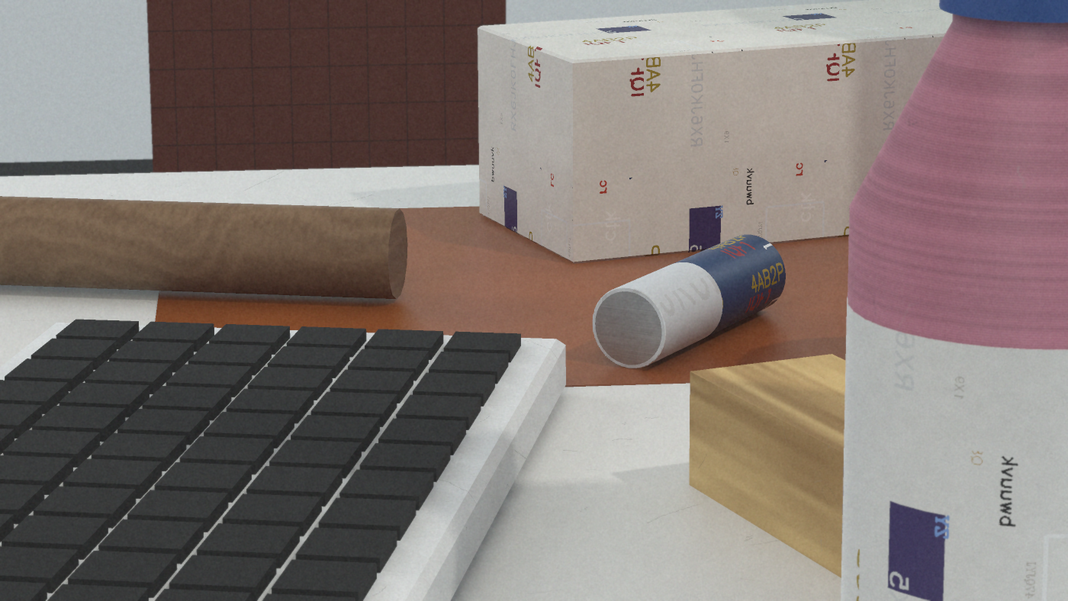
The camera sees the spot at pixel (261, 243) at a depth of 796 mm.
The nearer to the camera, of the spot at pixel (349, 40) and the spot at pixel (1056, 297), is the spot at pixel (1056, 297).
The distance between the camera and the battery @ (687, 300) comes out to 737 mm.
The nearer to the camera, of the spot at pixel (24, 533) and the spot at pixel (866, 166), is the spot at pixel (24, 533).
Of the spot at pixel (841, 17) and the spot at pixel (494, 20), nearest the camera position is the spot at pixel (841, 17).
